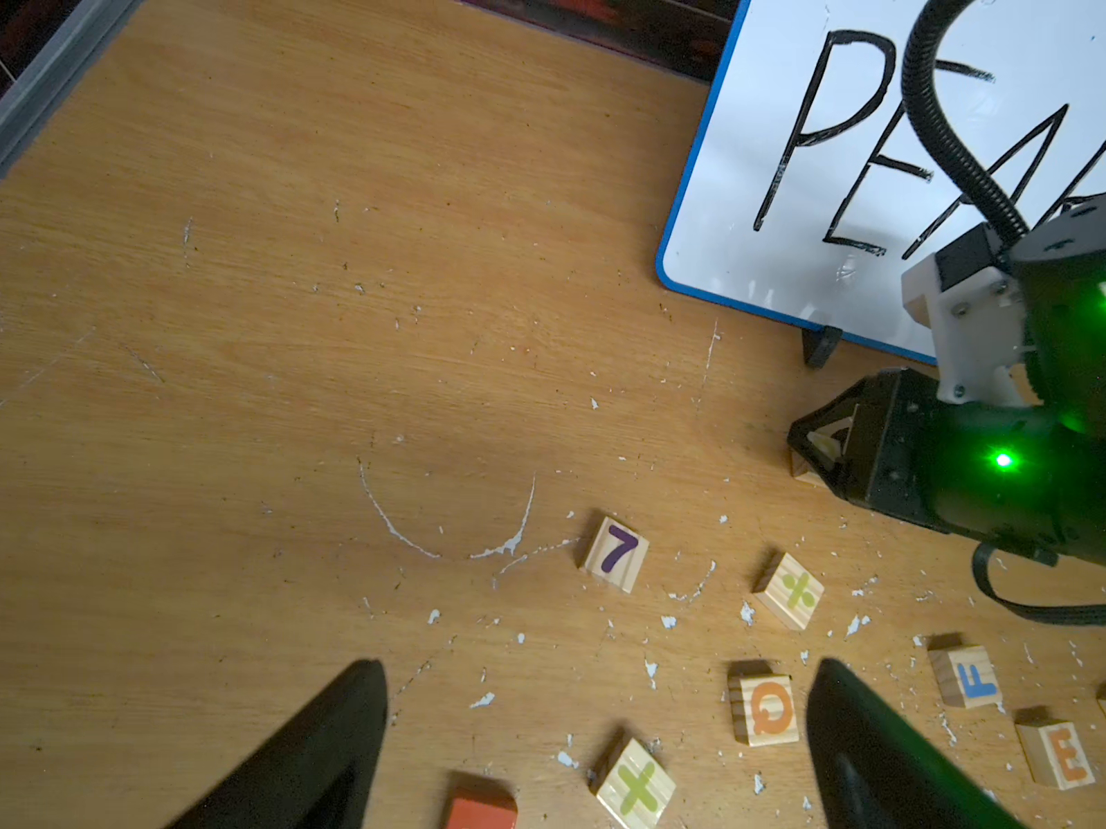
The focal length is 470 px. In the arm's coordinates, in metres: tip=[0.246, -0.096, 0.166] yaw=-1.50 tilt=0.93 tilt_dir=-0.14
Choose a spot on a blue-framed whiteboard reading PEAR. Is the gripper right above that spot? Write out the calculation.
Blue-framed whiteboard reading PEAR: at (1084, 93)
Going straight down, the gripper lands at: (497, 661)
Gap right in the picture ~ 0.295 m
Gap up in the picture ~ 0.271 m
Picture right, in the arm's axes = (cos(yaw), sin(yaw)) = (cos(-1.50), sin(-1.50)) = (0.071, -0.997)
Picture up, in the arm's axes = (-sin(yaw), cos(yaw)) = (0.997, 0.071)
Move = gap right * picture right + gap up * picture up = 0.295 * (0.071, -0.997) + 0.271 * (0.997, 0.071) = (0.291, -0.275) m
Target = tip + move = (0.246, -0.096) + (0.291, -0.275) = (0.537, -0.371) m
Distance to move = sqrt(0.291**2 + (-0.275)**2) = 0.400 m
Lined up (within 0.02 m)? 0.400 >= 0.02, so no
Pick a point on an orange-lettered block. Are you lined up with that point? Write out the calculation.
Orange-lettered block: at (1057, 759)
Going straight down, the gripper lands at: (497, 661)
Gap right in the picture ~ 0.348 m
Gap up in the picture ~ -0.057 m
Picture right, in the arm's axes = (cos(yaw), sin(yaw)) = (cos(-1.50), sin(-1.50)) = (0.071, -0.997)
Picture up, in the arm's axes = (-sin(yaw), cos(yaw)) = (0.997, 0.071)
Move = gap right * picture right + gap up * picture up = 0.348 * (0.071, -0.997) + (-0.057) * (0.997, 0.071) = (-0.032, -0.351) m
Target = tip + move = (0.246, -0.096) + (-0.032, -0.351) = (0.214, -0.447) m
Distance to move = sqrt((-0.032)**2 + (-0.351)**2) = 0.352 m
Lined up (within 0.02 m)? 0.352 >= 0.02, so no
